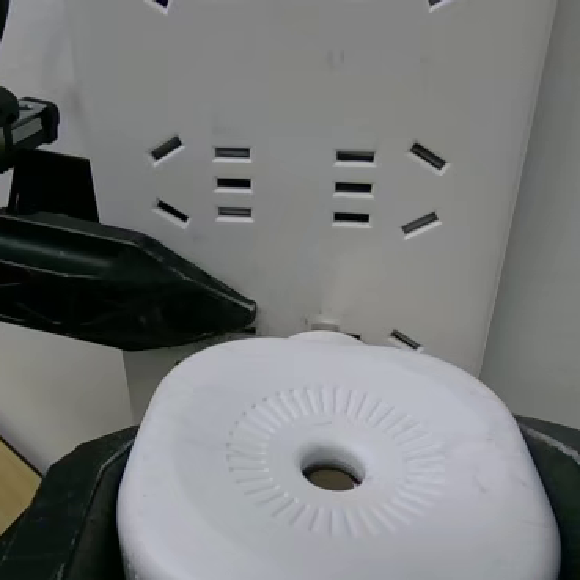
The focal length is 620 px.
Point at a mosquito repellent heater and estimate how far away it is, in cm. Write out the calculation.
Position in the image: (335, 533)
Edges: (122, 557), (556, 530)
Apparent size = √((556 - 122)² + (557 - 530)²) = 435 px
True size ≈ 5.2 cm
Depth = focal length · true size / apparent size = 620 · 5.2 / 435 = 7.4 cm
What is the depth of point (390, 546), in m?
0.070
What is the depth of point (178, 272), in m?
0.131
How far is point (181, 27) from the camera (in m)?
0.110
